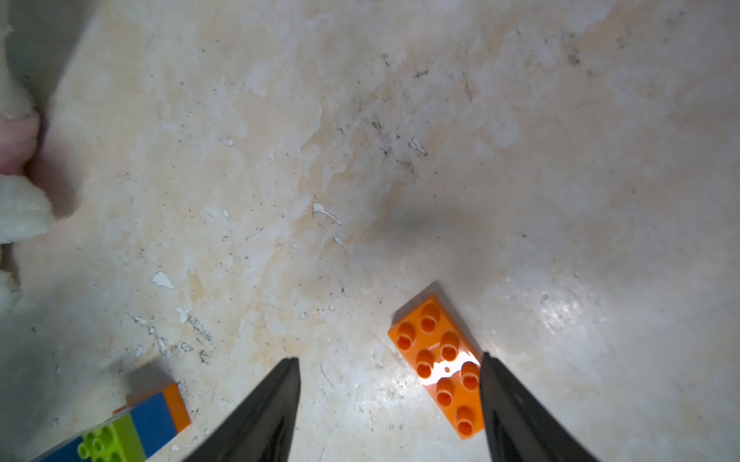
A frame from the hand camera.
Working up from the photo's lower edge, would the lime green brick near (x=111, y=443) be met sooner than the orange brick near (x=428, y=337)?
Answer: yes
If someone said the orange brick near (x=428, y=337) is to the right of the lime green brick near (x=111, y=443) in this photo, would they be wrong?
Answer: no
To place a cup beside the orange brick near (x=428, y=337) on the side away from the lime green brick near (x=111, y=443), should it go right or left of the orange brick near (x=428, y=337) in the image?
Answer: right
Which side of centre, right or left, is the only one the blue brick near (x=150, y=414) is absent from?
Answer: right
